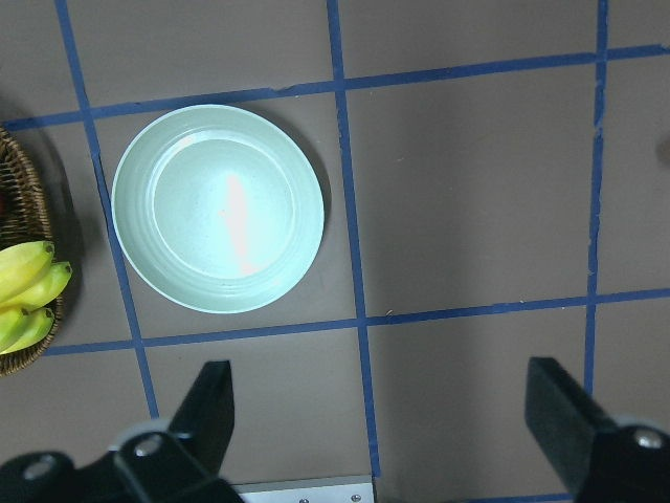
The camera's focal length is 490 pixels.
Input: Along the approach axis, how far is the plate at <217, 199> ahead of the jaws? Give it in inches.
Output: 12.6 inches
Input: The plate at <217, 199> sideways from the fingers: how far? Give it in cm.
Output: 14.0 centimeters left
